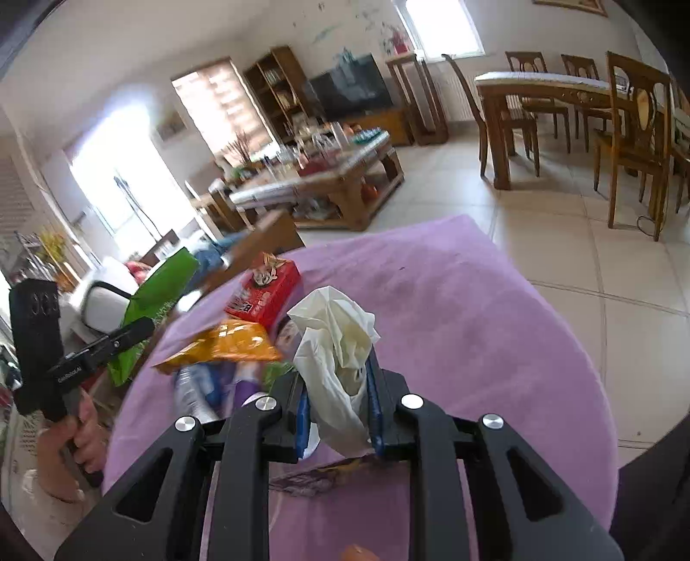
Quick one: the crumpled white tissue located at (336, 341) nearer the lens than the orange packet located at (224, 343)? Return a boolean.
true
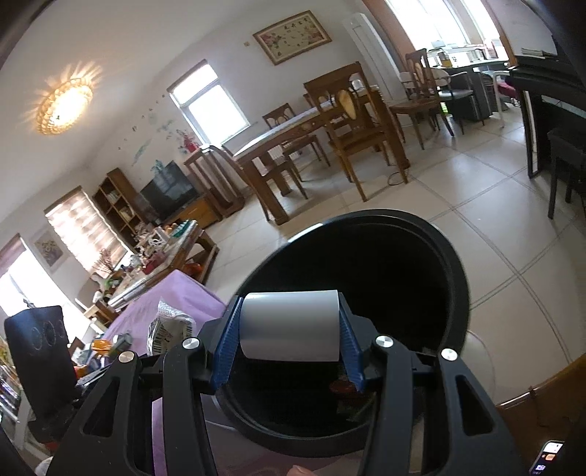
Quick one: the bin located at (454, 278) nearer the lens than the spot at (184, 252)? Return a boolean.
true
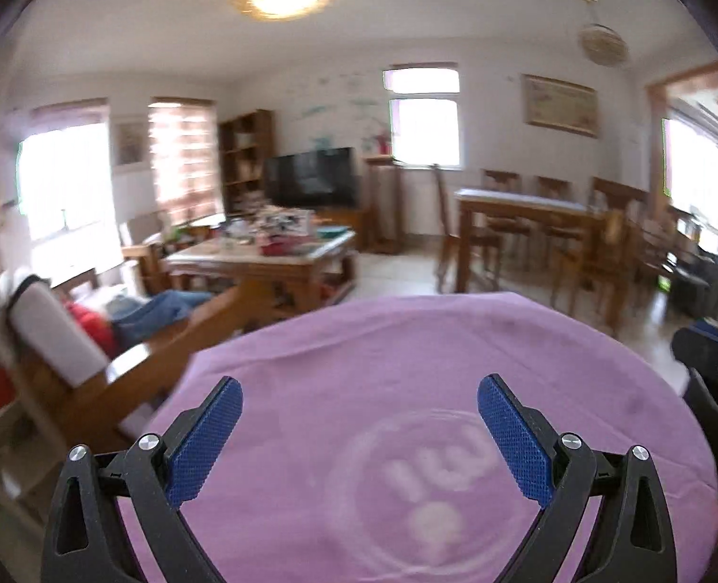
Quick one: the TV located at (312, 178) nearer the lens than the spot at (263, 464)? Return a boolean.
false
